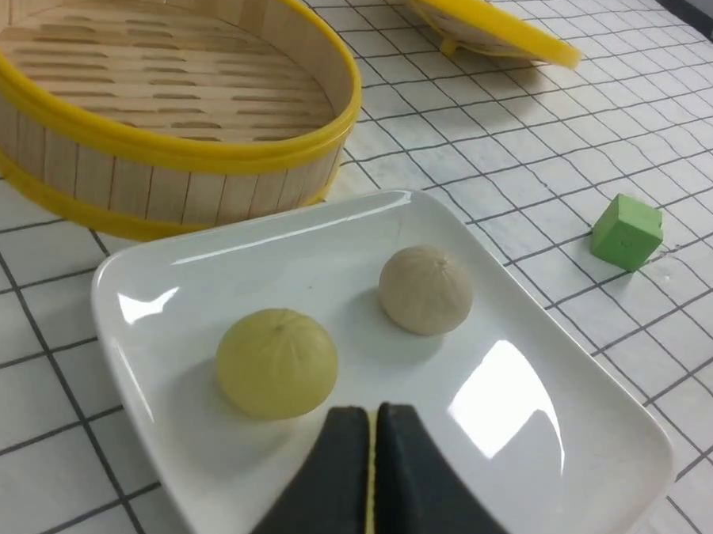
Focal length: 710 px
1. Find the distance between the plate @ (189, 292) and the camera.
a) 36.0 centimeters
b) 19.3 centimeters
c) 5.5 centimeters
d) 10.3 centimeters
a)
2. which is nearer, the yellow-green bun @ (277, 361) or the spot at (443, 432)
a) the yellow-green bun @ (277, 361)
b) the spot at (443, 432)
a)
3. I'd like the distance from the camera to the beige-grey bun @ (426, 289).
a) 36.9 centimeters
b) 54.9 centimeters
a)
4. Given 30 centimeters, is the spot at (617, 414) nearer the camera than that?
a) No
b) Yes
a)
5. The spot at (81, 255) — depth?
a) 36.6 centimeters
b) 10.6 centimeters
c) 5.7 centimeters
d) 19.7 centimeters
a)
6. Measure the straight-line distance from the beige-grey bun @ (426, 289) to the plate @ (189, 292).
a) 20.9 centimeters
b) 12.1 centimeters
b)
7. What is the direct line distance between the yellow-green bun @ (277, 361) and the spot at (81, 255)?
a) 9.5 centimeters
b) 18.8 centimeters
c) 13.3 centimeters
c)
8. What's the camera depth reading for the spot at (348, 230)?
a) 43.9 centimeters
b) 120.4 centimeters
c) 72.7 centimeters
a)
